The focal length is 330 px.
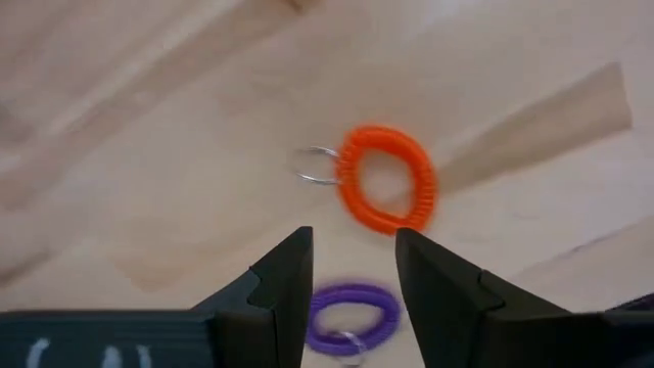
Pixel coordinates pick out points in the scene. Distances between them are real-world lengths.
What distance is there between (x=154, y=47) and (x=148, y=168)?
5.5 cm

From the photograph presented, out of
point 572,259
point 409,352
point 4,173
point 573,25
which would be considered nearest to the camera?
point 573,25

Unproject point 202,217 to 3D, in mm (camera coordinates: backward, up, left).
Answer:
(-170, -15, 65)

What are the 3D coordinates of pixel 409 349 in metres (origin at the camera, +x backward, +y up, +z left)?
(-0.208, -0.102, -0.050)

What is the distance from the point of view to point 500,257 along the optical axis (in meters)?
0.182

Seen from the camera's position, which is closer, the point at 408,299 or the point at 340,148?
the point at 408,299

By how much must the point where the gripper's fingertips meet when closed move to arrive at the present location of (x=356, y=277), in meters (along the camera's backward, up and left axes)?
(-0.077, -0.032, -0.005)

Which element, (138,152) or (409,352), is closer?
(138,152)

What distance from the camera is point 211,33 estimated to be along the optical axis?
135 millimetres

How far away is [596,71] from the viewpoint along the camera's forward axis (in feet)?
0.474

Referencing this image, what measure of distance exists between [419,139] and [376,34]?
0.166 feet

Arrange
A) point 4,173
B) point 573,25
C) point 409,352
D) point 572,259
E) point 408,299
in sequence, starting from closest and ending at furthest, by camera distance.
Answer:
point 408,299, point 573,25, point 4,173, point 572,259, point 409,352

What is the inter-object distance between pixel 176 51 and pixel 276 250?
0.104 metres

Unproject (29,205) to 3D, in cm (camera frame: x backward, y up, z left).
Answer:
(-16.4, -0.9, 15.1)

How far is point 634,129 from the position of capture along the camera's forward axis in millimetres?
155

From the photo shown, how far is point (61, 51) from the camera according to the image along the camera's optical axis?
0.448 feet

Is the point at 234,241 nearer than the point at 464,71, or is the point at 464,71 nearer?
the point at 464,71

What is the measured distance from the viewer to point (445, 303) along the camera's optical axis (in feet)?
0.237

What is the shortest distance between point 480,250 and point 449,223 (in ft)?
0.087

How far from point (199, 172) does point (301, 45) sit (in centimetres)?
7.6

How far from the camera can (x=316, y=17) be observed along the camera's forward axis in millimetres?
134

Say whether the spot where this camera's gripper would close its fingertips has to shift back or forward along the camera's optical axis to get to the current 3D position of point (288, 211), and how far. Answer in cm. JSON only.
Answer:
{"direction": "forward", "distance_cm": 5.9}

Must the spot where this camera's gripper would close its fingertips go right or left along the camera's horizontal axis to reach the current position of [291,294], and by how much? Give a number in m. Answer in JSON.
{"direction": "left", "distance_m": 0.018}

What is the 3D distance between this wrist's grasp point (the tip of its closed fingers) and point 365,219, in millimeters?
59

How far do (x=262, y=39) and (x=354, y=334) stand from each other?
0.170 meters

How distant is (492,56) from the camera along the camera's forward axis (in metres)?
0.142

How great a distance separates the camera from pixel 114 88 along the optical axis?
143 mm
